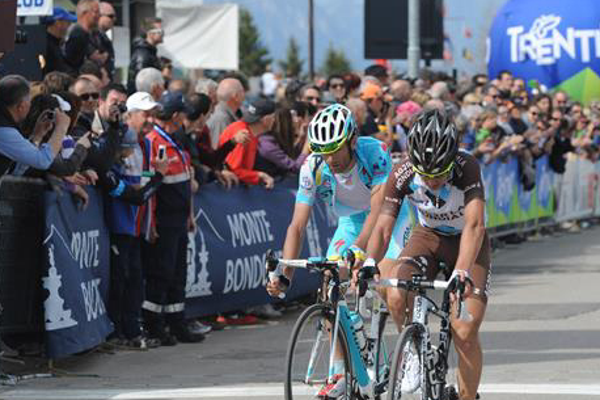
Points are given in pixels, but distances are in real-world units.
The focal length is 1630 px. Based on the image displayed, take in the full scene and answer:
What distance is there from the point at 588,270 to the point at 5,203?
34.6 ft

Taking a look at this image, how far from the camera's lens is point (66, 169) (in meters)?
12.2

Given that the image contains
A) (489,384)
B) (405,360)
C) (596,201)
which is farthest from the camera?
(596,201)

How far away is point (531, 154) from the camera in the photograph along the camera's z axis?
26.4m

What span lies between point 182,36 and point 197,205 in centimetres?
1670

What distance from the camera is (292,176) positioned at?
17.2 m

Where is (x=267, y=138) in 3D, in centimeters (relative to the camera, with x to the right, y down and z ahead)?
(-32, -61, 1623)

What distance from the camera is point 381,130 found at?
1927 cm

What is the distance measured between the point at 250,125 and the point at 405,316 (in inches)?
288

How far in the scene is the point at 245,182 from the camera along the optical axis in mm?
15964

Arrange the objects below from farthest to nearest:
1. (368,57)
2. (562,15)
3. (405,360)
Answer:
(562,15) → (368,57) → (405,360)

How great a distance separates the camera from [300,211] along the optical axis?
933 cm

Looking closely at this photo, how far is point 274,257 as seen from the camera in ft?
28.1

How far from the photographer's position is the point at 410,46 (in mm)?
25490

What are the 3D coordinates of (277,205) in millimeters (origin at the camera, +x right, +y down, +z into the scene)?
(-236, 54, 16813)

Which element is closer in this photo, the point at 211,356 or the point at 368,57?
the point at 211,356

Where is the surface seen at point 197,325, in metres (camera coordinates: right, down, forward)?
(-0.94, 1.14, 14.87)

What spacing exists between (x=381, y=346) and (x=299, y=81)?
12246 millimetres

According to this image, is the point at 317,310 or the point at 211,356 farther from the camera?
the point at 211,356

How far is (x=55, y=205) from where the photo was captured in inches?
480

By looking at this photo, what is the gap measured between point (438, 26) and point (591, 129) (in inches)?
291

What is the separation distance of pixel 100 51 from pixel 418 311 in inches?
358

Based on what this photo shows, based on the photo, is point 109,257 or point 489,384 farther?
point 109,257
